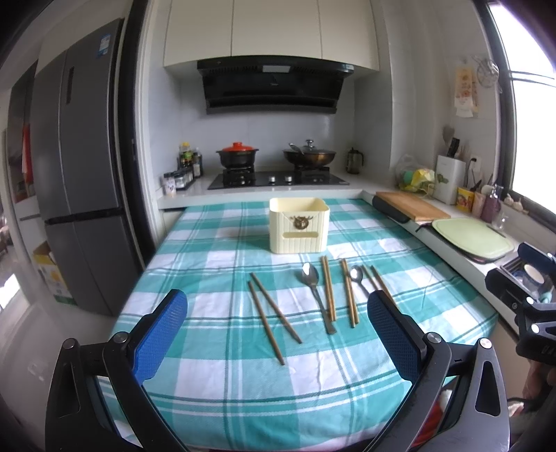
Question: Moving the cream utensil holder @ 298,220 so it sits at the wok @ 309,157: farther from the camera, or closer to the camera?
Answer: farther

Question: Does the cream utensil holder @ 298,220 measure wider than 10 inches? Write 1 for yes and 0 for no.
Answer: 0

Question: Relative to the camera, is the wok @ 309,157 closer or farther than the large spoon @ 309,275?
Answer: farther

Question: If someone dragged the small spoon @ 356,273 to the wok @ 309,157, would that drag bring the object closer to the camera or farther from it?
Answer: farther

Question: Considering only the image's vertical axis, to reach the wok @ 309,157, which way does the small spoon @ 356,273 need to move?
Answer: up

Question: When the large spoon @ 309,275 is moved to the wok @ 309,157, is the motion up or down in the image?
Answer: up

